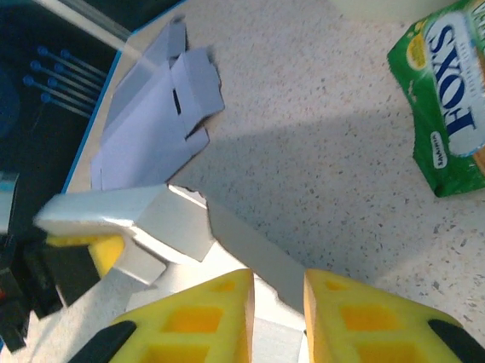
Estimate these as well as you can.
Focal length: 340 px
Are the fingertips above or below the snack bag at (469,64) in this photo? below
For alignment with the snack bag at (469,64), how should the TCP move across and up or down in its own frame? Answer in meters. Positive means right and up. [0.111, 0.038]
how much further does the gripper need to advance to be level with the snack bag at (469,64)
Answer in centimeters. 12.8
